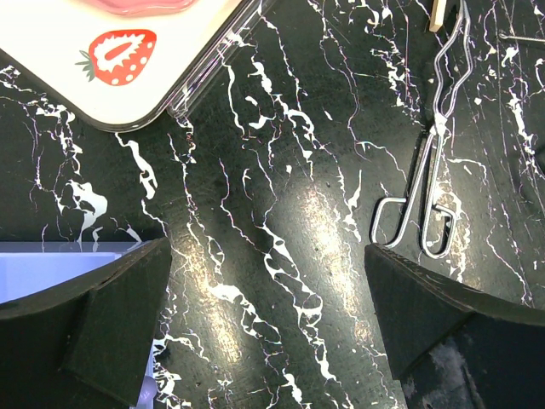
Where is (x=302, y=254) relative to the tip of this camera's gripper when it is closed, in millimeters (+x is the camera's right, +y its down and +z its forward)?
(28, 22, 147)

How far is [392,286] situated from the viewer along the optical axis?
117 millimetres

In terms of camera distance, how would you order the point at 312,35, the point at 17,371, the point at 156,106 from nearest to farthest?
the point at 17,371 < the point at 156,106 < the point at 312,35

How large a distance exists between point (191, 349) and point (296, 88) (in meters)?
0.249

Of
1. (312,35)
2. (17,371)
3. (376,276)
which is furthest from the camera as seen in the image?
(312,35)

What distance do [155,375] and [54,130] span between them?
22.7 cm

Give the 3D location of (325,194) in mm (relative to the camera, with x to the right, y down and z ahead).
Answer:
(46, -12, 297)

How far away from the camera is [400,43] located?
29.9cm

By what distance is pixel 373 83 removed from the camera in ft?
0.978

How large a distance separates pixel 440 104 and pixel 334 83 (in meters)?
0.101

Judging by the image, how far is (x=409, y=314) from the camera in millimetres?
104

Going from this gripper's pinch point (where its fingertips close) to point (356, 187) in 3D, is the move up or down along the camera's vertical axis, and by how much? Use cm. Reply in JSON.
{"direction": "up", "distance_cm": 3.8}

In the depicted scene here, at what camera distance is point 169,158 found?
0.937ft

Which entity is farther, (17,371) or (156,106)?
(156,106)

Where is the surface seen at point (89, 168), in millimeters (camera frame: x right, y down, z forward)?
(-156, -34, 280)

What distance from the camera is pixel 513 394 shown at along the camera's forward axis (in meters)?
0.064

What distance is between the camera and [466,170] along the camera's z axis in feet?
1.006

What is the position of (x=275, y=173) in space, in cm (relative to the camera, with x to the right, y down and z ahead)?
(0.2, -3.0, 29.3)

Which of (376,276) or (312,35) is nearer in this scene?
(376,276)

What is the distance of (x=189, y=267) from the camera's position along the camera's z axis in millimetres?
289

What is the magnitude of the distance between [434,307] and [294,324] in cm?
22.4

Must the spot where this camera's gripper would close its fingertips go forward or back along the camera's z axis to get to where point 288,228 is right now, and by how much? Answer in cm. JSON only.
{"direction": "forward", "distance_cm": 14.6}

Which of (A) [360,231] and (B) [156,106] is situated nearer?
(B) [156,106]

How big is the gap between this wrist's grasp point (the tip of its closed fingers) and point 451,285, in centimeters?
7.6

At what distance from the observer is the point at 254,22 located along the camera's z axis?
0.289 meters

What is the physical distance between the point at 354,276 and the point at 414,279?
20.6cm

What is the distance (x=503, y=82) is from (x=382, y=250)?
280 mm
